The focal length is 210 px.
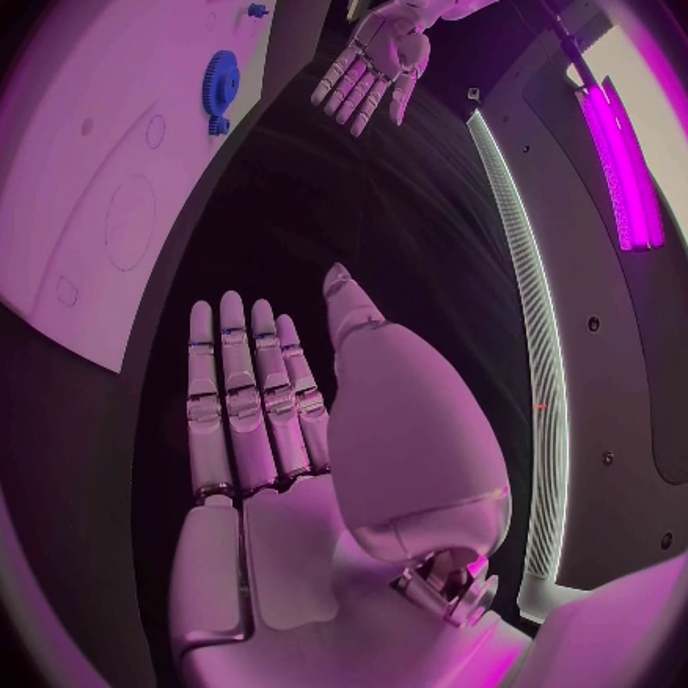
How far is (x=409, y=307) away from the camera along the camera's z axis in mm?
713

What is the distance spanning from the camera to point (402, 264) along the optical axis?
2.439 ft

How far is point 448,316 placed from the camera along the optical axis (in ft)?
2.629

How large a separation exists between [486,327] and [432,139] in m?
1.185

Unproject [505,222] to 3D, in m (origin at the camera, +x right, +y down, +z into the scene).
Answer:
(1.432, -0.884, 1.443)

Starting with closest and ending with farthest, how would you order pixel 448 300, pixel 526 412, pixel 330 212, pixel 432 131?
pixel 330 212
pixel 448 300
pixel 526 412
pixel 432 131

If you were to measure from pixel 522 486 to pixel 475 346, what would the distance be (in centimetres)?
81.2

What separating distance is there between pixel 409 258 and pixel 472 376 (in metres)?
0.479

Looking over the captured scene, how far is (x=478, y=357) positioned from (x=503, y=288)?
0.610 meters

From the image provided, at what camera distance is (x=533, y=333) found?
1.140 metres

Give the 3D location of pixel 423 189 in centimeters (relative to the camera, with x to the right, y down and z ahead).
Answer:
(40.5, -64.5, 93.9)

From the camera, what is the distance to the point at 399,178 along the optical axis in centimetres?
87.3

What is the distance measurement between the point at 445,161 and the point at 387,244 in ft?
3.406

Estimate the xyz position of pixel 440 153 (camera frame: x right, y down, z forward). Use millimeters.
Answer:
(683, -1104, 1190)

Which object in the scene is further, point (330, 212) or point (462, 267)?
point (462, 267)

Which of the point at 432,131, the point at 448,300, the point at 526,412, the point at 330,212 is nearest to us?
the point at 330,212

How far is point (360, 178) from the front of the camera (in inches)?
29.62

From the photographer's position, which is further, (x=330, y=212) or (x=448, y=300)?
(x=448, y=300)

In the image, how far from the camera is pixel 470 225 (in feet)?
3.572

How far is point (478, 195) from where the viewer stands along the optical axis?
4.274 ft

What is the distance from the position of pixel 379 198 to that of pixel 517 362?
1106 millimetres

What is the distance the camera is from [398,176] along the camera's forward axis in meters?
0.871
